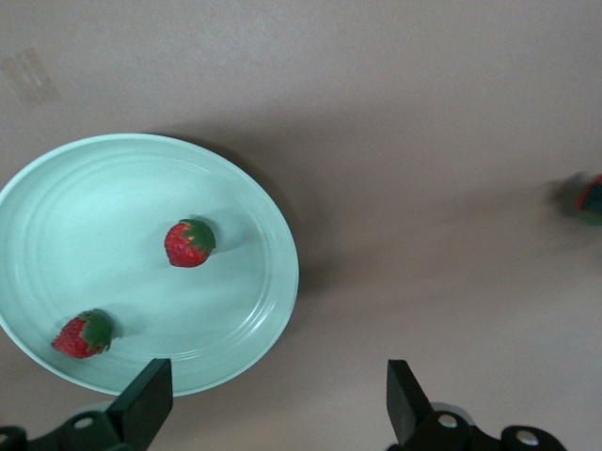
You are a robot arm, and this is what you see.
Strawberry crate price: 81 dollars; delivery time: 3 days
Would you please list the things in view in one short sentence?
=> There are two strawberries on a plate, two black gripper fingers, a piece of tape on the surface, and a partly visible dark, red and green object at the right edge.
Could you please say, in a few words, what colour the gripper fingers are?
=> They are black.
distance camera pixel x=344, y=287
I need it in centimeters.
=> around 30 centimeters
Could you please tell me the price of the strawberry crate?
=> 81 dollars
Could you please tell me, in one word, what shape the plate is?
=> Round
